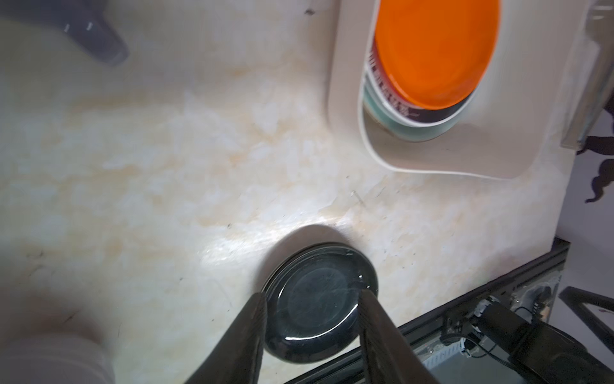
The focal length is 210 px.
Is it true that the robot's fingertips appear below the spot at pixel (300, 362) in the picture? no
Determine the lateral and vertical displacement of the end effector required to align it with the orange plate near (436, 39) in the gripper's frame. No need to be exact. right by 131 millimeters, up by 113 millimeters
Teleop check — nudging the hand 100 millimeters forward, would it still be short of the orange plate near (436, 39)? yes
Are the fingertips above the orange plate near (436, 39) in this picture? no
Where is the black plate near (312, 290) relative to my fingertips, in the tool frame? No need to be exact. right by 6 millimeters, down by 139 millimeters, forward by 120 millimeters
